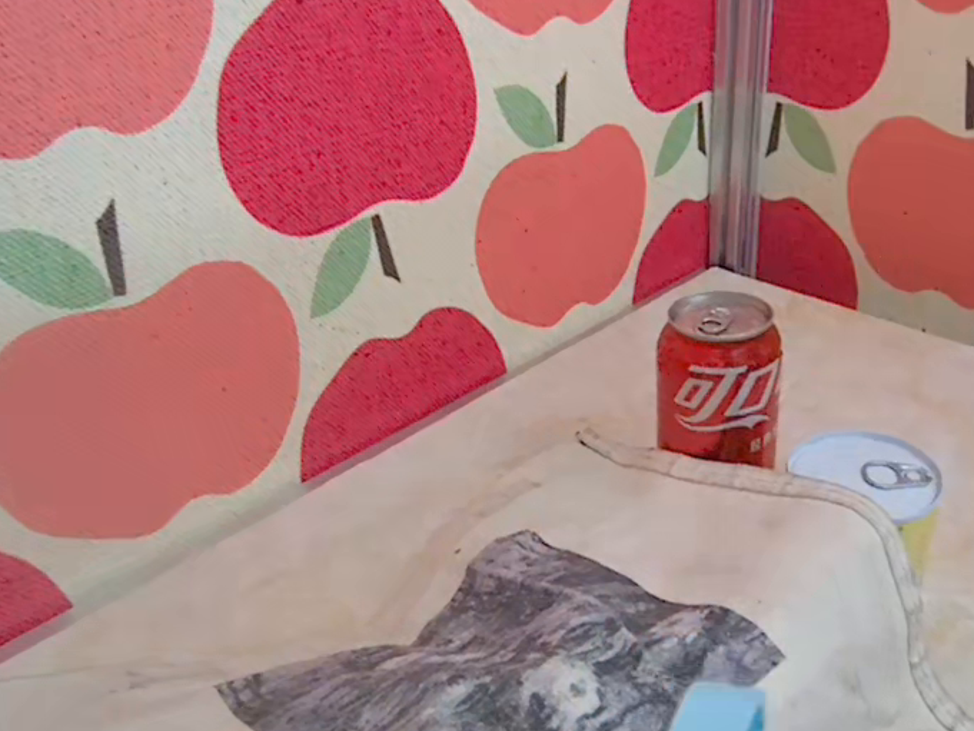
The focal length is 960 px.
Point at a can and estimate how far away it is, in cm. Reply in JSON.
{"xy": [724, 355], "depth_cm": 47.5}
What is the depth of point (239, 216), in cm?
55.3
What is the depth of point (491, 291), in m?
0.713
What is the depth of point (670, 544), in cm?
44.1
